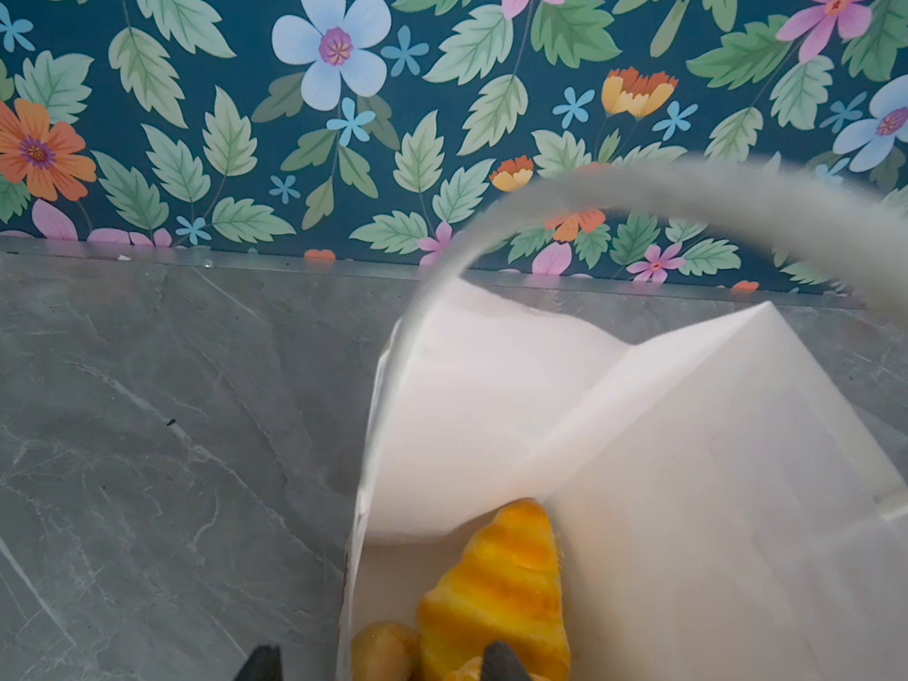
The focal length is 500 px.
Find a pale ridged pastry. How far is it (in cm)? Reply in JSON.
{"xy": [500, 594], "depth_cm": 24.3}
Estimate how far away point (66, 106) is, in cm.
39.6
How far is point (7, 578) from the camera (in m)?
0.320
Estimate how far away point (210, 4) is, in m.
0.349
